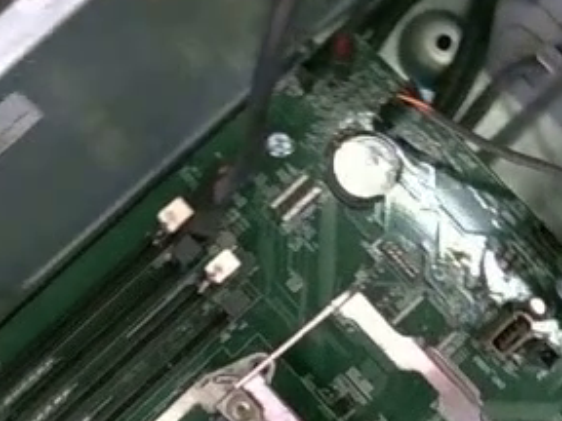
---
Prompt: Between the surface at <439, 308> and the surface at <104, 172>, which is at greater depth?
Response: the surface at <439, 308>

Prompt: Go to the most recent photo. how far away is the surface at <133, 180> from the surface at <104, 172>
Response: 1.2 inches

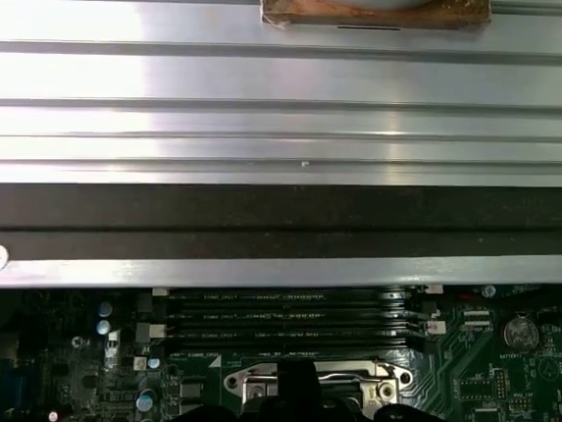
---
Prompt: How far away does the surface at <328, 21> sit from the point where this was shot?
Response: 10.4 inches

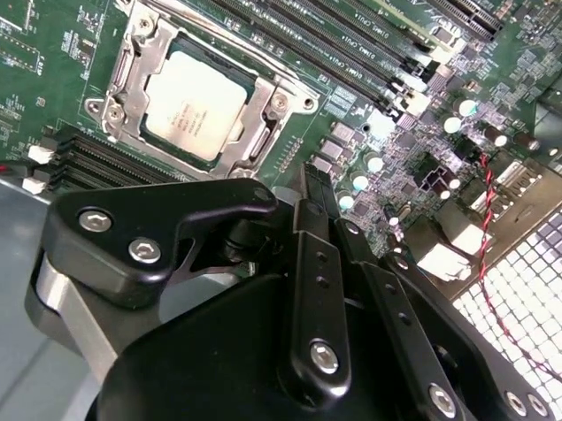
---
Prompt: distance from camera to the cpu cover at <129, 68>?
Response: 6.4 inches

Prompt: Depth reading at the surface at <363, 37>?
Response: 6.1 inches

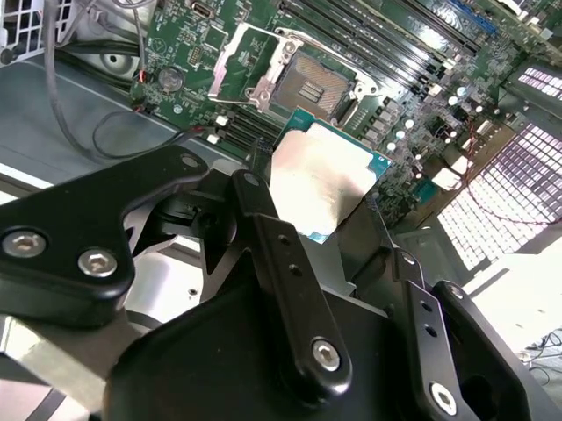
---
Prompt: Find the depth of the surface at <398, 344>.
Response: 3.3 inches

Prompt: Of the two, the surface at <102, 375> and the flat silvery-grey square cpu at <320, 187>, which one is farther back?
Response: the flat silvery-grey square cpu at <320, 187>

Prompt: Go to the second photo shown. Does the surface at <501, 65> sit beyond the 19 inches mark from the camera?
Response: no

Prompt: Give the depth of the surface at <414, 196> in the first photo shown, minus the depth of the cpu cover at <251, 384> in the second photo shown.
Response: 1.7 inches

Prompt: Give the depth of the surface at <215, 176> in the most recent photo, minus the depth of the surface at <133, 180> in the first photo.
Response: -4.4 inches

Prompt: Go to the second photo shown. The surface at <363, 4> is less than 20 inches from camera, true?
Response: yes

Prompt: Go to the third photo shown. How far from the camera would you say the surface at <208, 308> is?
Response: 2.8 inches

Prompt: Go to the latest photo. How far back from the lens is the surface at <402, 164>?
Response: 13.7 inches

